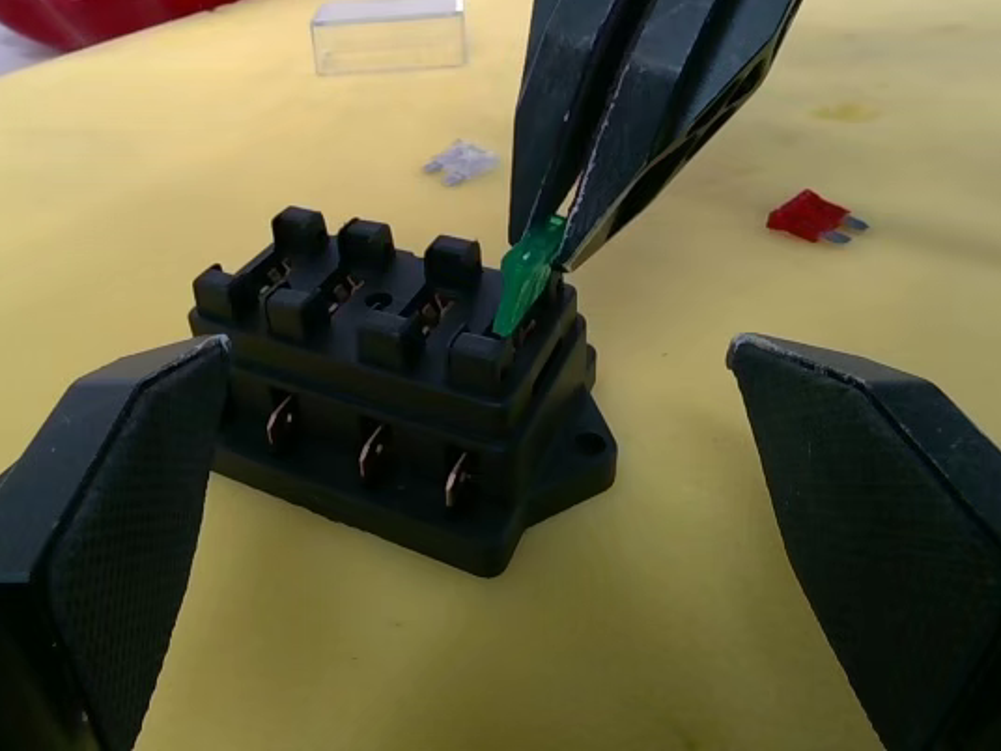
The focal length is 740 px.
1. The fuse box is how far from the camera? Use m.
0.119 meters
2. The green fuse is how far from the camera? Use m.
0.113 meters
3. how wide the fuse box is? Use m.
0.053 meters
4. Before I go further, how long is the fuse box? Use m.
0.080 meters
